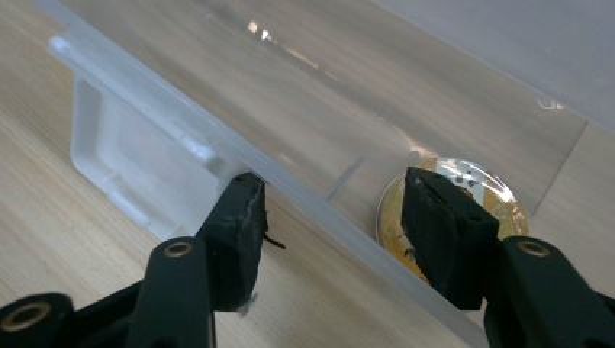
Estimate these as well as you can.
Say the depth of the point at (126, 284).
0.166 m.

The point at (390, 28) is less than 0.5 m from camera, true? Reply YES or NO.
YES

